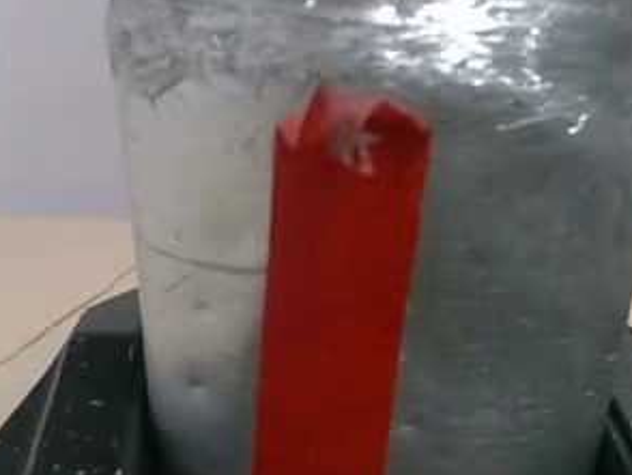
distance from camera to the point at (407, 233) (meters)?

~0.056 m

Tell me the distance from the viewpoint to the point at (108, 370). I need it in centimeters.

~7.0 cm

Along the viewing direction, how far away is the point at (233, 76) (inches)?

~2.3 in

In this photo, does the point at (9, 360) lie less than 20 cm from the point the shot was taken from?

nope

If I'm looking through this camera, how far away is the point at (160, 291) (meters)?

~0.063 m

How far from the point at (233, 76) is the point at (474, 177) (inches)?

~0.7 in

